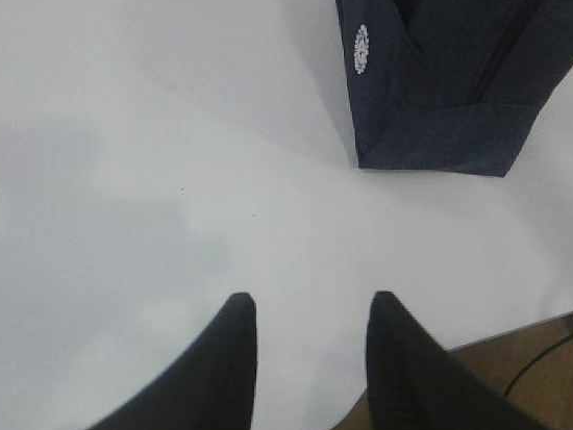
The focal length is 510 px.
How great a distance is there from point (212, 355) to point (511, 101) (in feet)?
0.994

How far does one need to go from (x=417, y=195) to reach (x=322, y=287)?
0.107 metres

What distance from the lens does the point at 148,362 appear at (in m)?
0.333

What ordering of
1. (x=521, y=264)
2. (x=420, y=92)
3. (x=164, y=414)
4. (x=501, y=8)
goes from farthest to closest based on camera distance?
(x=521, y=264)
(x=420, y=92)
(x=501, y=8)
(x=164, y=414)

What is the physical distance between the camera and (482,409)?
0.240 ft

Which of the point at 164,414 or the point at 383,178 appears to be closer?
the point at 164,414

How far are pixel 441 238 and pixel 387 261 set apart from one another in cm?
4.7

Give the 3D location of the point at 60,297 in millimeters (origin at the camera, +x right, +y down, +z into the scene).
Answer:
(-148, 54, 347)

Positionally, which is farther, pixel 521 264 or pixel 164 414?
pixel 521 264

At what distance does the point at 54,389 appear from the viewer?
323 mm

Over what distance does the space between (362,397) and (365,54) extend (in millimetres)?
234

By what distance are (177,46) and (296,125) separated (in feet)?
0.426

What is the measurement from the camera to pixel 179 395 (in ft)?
0.257

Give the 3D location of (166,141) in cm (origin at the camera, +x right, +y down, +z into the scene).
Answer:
(-9.4, -5.8, 40.3)

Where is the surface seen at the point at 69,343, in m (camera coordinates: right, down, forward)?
(-0.137, 0.081, 0.335)

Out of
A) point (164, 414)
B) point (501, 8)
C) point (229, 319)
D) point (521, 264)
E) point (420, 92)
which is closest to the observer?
point (164, 414)

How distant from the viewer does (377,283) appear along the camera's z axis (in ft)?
1.192

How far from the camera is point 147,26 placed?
45.4cm

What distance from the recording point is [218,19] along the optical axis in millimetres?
463

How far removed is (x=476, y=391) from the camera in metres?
0.078

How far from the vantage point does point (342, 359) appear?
34.1cm

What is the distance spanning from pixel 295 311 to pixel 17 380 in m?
0.175

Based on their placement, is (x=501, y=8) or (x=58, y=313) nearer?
(x=501, y=8)
